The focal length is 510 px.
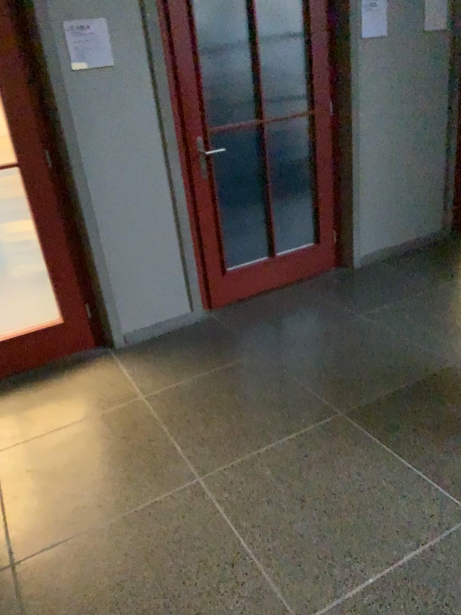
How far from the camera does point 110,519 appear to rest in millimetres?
1829

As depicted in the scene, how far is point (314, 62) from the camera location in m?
3.20

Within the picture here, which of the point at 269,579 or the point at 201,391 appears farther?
the point at 201,391

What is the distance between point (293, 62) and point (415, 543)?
2.76m

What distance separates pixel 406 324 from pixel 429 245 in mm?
1416

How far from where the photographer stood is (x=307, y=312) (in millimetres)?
3168

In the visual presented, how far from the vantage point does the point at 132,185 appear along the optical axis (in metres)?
2.83

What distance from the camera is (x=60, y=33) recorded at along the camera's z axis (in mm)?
2430

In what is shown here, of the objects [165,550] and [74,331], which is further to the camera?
[74,331]

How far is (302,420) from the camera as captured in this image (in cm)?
222

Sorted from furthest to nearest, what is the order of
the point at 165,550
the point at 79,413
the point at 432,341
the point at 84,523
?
the point at 432,341 → the point at 79,413 → the point at 84,523 → the point at 165,550

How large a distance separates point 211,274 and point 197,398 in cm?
108

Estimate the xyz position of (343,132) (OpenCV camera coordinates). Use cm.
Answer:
(76, -112, 341)

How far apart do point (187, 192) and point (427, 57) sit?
1993mm

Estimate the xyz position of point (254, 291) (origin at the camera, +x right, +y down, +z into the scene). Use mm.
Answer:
(172, -69, 3508)

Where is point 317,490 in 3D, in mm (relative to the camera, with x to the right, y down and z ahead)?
(315, 681, 1846)

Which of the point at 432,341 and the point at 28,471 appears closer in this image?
the point at 28,471

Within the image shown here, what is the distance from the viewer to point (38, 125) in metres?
2.59

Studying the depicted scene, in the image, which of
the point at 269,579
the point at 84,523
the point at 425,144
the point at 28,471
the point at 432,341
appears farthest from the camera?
the point at 425,144

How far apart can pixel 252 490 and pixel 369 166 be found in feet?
8.37

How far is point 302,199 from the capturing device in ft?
12.4

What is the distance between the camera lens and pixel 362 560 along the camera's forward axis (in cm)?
156

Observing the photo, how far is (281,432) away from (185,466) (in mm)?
425
